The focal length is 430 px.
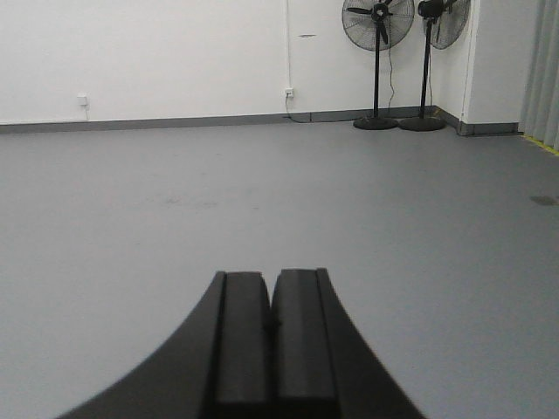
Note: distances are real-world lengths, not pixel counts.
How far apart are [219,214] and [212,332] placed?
2.249 metres

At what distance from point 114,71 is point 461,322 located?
3826 millimetres

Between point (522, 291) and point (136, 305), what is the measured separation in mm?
1414

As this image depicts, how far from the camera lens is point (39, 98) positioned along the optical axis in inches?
171.71

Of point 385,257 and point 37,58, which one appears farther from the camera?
point 37,58

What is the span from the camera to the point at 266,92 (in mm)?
4162

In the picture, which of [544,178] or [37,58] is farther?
[37,58]

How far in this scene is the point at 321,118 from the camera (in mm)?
4202

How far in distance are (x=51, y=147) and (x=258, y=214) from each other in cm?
251.2

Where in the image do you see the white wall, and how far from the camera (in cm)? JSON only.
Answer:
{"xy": [158, 51], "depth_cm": 409.8}

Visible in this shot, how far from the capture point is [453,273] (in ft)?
5.595

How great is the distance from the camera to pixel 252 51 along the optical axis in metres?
4.035

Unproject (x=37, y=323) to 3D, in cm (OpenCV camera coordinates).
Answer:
(-83.4, 47.8, 156.7)

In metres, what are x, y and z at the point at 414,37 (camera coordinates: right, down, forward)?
(1.262, -1.346, 3.825)

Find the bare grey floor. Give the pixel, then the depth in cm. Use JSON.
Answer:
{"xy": [262, 191], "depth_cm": 260.7}

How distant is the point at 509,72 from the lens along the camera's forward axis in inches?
126.54

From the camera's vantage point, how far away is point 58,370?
4.430ft

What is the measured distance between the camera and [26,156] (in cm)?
364.3

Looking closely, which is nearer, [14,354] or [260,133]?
[14,354]
